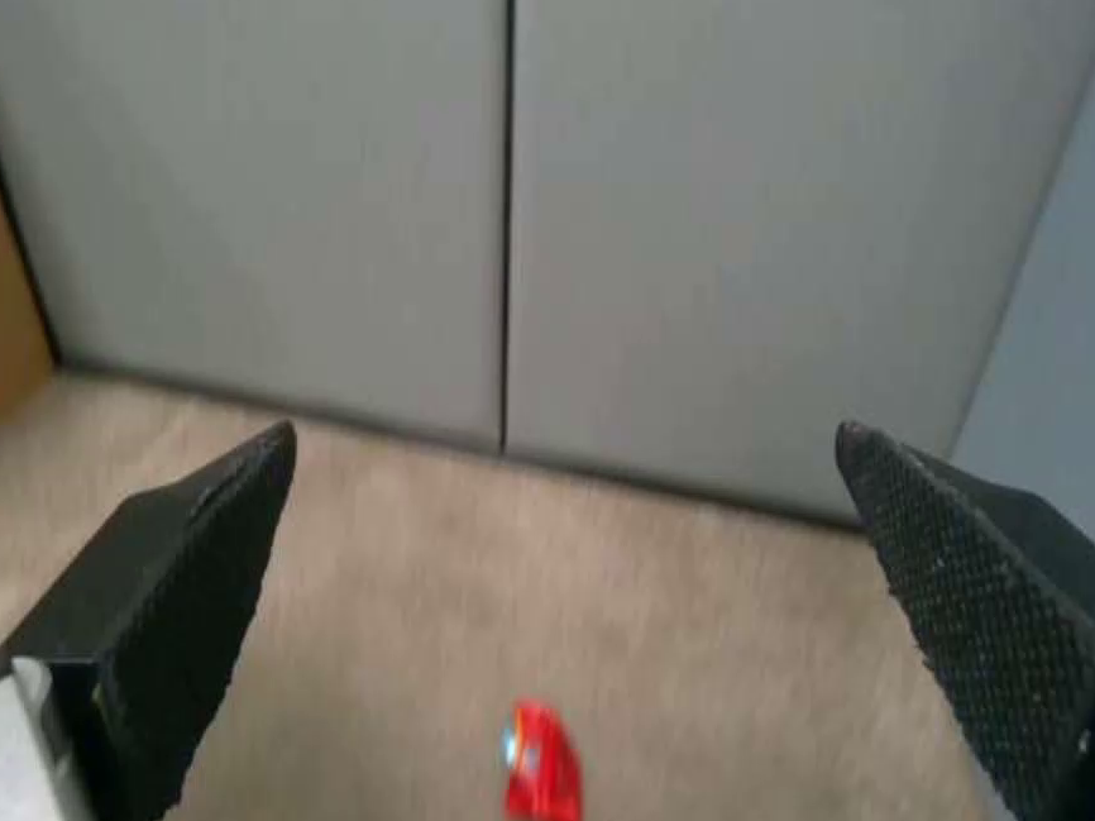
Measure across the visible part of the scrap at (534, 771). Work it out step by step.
True span: about 5.1 cm
Opposite edges: (508, 771), (582, 771)
Span in pixels = 582 - 508 = 74 px
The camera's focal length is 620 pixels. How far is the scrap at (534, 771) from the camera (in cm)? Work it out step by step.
Depth = focal length * true span / span in pixels = 620 * 5.1 / 74 = 42.7 cm
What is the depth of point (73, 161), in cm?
61.8
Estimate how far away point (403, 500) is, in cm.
60.2
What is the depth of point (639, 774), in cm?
42.8
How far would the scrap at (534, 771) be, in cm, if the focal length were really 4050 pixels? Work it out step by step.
Depth = focal length * true span / span in pixels = 4050 * 5.1 / 74 = 279.1 cm
